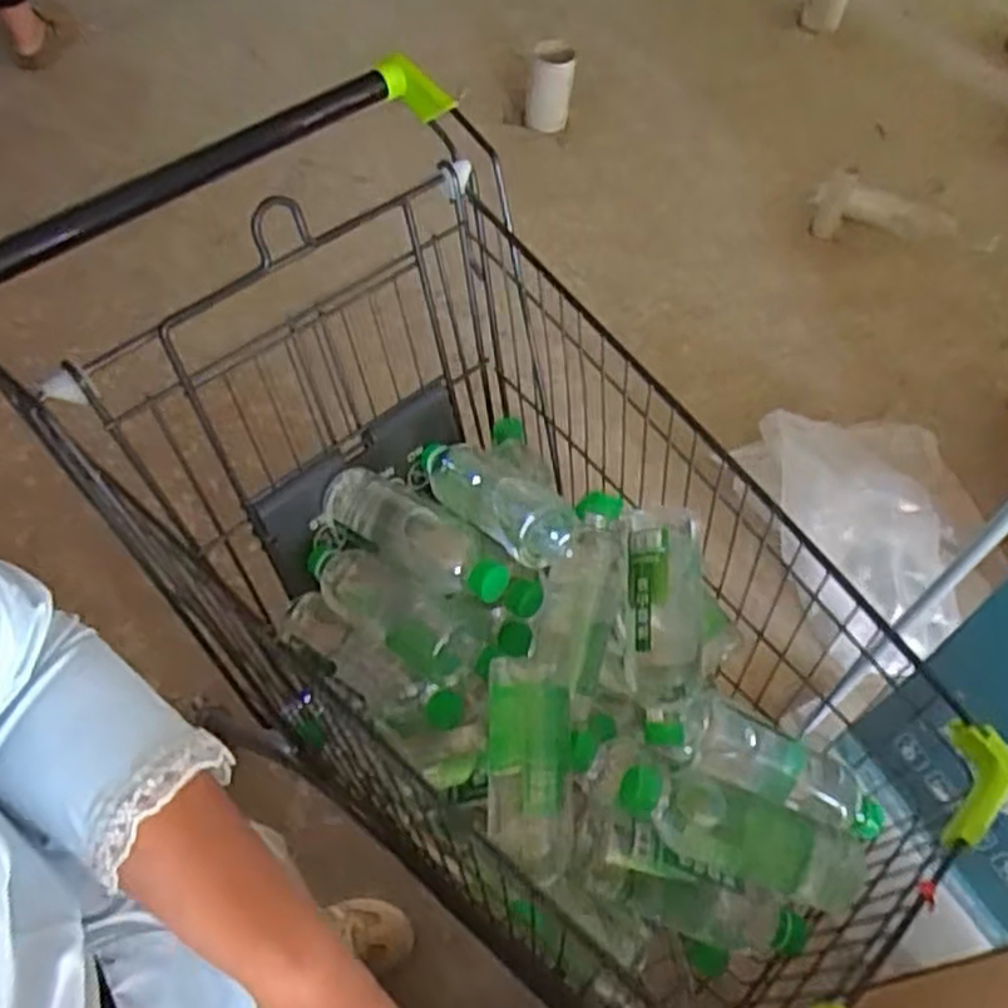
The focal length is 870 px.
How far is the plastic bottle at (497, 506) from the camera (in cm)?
80.0
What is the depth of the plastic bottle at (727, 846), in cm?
68.1
